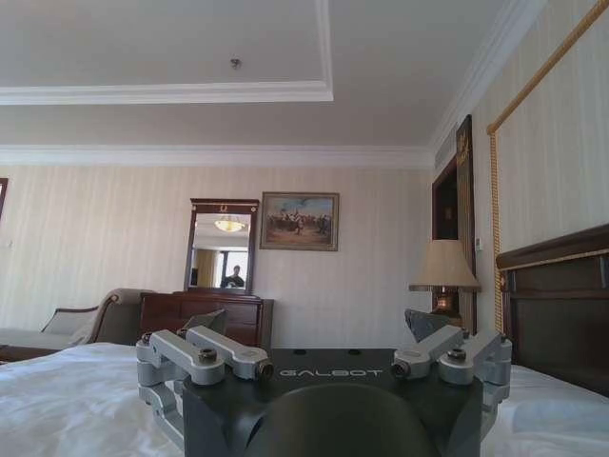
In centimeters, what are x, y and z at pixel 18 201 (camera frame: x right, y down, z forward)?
(-321.3, -33.9, 421.8)

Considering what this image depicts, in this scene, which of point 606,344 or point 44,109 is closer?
point 606,344

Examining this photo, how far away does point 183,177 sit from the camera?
404.6 centimetres

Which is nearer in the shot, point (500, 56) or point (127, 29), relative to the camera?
point (500, 56)

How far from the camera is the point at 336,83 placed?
9.034 ft

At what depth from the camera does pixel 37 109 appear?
3360 millimetres

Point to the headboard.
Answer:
[561,295]

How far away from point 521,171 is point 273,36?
5.687ft

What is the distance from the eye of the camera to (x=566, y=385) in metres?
1.21

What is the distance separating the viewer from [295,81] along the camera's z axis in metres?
2.97

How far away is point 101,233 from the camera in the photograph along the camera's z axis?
4.04 meters

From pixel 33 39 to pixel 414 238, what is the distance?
3.47 m

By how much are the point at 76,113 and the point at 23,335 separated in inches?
85.35

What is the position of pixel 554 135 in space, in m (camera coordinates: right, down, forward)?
(1.059, -0.397, 1.532)

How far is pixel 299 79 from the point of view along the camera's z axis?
9.634ft

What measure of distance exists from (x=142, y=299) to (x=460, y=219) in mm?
2796

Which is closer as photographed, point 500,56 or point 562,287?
point 562,287

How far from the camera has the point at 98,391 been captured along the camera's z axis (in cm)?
106.1
